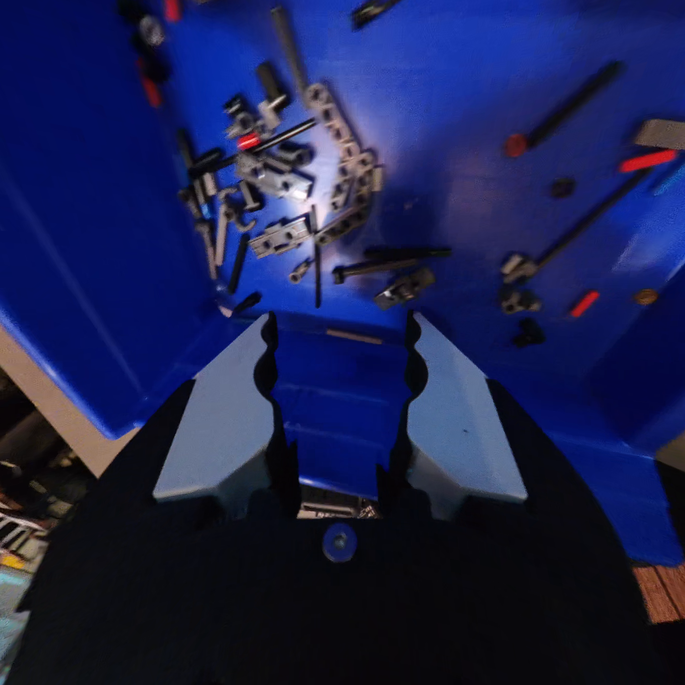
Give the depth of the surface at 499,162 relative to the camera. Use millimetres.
About 127mm from the camera.
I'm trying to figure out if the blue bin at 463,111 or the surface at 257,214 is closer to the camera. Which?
The nearer one is the blue bin at 463,111.
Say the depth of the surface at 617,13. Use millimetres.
The surface at 617,13 sits about 96mm away.
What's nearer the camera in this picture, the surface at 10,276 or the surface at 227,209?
The surface at 10,276, by the look of it.
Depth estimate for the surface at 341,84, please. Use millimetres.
The surface at 341,84 sits about 121mm away.
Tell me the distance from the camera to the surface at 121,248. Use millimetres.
That's 137mm.
